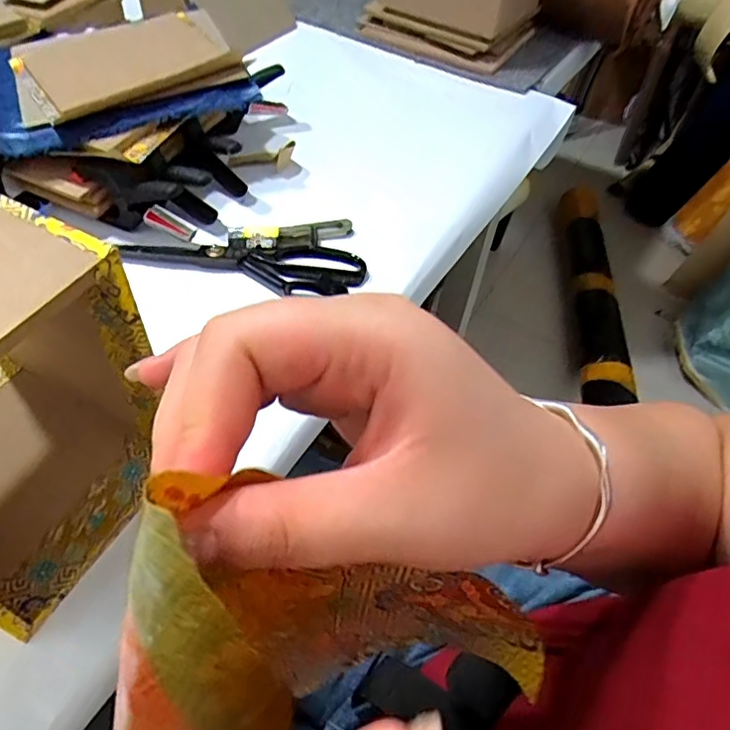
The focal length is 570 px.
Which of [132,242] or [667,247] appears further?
[667,247]

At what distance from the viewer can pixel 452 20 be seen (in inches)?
38.15

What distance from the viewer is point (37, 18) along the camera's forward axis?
69.4 centimetres

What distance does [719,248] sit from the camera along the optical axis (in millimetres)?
1524

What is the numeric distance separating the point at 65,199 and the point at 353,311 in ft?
1.550

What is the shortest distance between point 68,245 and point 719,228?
1.688 metres

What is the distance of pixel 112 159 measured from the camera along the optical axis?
483mm

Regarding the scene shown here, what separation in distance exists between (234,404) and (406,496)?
0.161 ft

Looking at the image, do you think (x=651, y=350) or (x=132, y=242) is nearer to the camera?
(x=132, y=242)

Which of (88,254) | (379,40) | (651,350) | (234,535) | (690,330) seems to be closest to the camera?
(234,535)

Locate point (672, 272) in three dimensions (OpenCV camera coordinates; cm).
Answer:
(84.4, -25.3, 160.7)

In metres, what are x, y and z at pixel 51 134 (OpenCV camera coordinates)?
(-0.274, -0.200, 0.500)

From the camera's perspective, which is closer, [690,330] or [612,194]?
[690,330]

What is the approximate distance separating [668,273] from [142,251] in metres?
1.535

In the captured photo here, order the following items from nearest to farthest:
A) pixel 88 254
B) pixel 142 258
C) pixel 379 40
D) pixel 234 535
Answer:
pixel 234 535 → pixel 88 254 → pixel 142 258 → pixel 379 40

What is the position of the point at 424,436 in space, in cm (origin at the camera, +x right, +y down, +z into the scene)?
(1.5, 1.9, 14.7)

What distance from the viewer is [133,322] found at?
11.38 inches

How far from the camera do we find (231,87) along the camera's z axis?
545mm

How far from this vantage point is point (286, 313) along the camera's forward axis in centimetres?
14.0

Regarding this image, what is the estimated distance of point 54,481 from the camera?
36.5 cm

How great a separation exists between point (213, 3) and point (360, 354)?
2.620ft

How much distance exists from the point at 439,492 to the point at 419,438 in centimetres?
1.5

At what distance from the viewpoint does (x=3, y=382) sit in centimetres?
41.4
